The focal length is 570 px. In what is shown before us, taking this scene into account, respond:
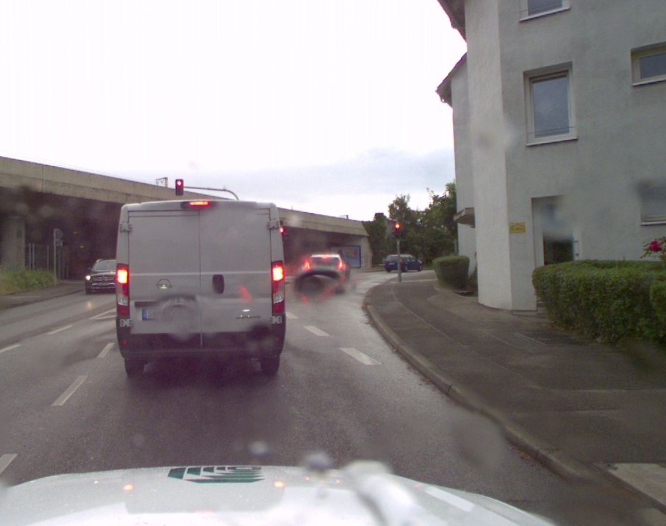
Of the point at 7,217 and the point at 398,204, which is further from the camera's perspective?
the point at 398,204

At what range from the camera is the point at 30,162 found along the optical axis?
31.2 meters

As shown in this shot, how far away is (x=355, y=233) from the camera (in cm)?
7135

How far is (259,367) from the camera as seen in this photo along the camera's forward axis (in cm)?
669

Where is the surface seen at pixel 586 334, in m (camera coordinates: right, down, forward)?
(3.76, 1.09, 10.07)

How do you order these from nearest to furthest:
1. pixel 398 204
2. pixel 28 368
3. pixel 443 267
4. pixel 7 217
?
1. pixel 28 368
2. pixel 443 267
3. pixel 7 217
4. pixel 398 204

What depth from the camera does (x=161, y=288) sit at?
6.50 metres

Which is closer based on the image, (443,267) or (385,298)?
(385,298)

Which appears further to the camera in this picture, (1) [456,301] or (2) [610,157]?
(1) [456,301]

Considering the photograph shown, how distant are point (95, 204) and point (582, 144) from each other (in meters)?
33.1

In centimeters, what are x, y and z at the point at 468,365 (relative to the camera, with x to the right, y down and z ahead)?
(156, 125, 765)

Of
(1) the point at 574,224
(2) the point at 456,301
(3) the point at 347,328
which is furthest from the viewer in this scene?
(2) the point at 456,301

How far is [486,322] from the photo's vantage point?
463 inches

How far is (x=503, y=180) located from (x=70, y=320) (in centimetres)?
1076

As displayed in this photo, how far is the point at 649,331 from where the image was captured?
26.8 ft

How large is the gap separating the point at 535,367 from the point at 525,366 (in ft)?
0.37

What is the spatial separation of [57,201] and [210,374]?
34.0m

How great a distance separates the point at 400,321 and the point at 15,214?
1220 inches

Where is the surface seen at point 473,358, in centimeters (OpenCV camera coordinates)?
(172, 123, 815)

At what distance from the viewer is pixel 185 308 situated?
6516 millimetres

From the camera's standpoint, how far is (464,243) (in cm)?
2804

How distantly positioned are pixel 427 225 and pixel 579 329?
246 feet

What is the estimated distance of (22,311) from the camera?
16479mm
